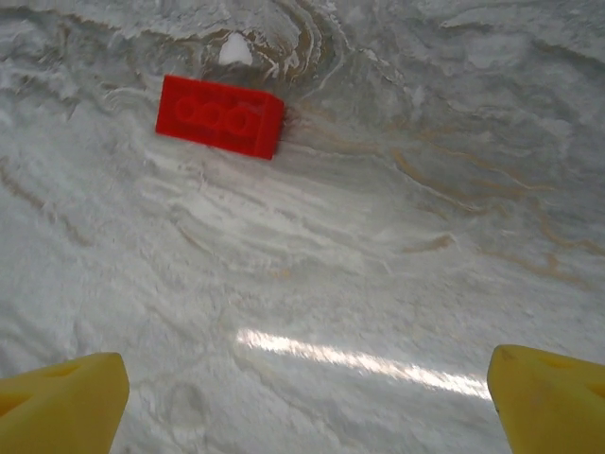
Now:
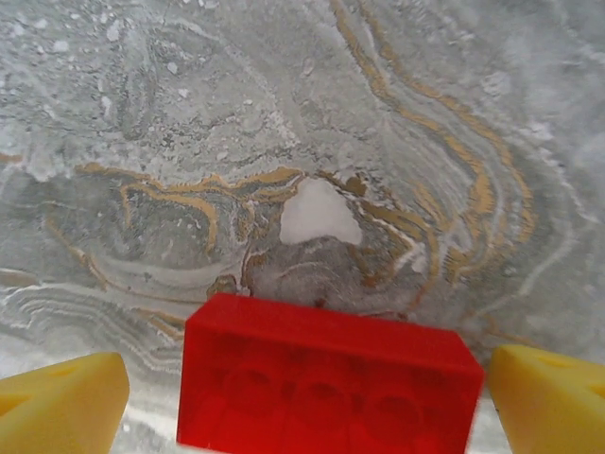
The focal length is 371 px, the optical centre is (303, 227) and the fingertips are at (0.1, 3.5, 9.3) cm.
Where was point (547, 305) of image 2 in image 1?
[332, 94]
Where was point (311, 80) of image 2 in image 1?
out of view
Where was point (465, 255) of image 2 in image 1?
[296, 69]
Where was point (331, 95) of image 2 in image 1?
out of view
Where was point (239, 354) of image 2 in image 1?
[183, 92]
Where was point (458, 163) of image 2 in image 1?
[295, 23]
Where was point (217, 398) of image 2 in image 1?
[173, 113]
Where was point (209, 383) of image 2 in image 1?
[170, 104]
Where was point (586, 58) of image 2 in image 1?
out of view
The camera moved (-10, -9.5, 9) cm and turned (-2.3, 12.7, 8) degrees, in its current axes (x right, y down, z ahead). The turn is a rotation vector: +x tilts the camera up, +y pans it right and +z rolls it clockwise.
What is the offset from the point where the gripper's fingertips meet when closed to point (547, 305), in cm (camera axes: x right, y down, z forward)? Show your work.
Match in image 1: (332, 94)
Lens distortion: small
With the camera's turn undone = (332, 94) rotated by (2.3, -12.7, -8) degrees = (229, 78)
Parallax in x = 229 - 547 = -318 px
Pixels from centre = 229 - 303 = -74 px
Depth = (focal length * move right - pixels from centre * move ahead) / parallax = (371 * (-10) - (-74) * 9) / (-318) = (-3710 - (-666)) / (-318) = -3044 / (-318) = 9.6 cm
Right of the camera = (x - centre x) * depth / focal length = (547 - 303) * 9.6 / 371 = 6.3 cm
Down from the camera = (y - centre y) * depth / focal length = (305 - 227) * 9.6 / 371 = 2.0 cm
Offset = (right, down, depth) - fingertips = (6.3, 2.0, 9.6) - (0.1, 3.5, 9.3) = (6.2, -1.5, 0.3) cm
If I closed now, would that point be between the fingertips? no
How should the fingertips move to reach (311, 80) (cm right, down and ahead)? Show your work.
Match in image 1: out of view, so can't triangulate
Depth by eye ~ 9.2 cm
Right of the camera = (x - centre x) * depth / focal length = (311 - 303) * 9.2 / 371 = 0.2 cm
Down from the camera = (y - centre y) * depth / focal length = (80 - 227) * 9.2 / 371 = -3.6 cm
Offset = (right, down, depth) - fingertips = (0.2, -3.6, 9.2) - (0.1, 3.5, 9.3) = (0.1, -7.1, -0.1) cm
If I closed now, would that point be between the fingertips? no
